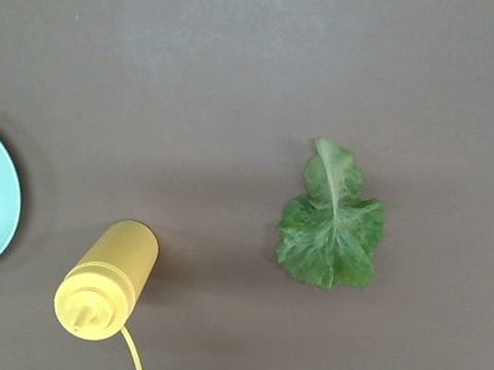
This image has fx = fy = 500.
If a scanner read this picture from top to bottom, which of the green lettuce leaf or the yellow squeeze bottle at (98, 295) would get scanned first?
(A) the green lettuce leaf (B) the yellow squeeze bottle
(A)
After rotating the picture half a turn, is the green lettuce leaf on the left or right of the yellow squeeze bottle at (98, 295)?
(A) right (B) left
(B)
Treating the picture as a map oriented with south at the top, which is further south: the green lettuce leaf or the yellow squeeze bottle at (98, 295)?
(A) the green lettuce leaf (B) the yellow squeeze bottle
(A)
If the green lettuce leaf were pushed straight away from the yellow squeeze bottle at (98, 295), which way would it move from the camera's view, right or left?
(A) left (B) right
(B)
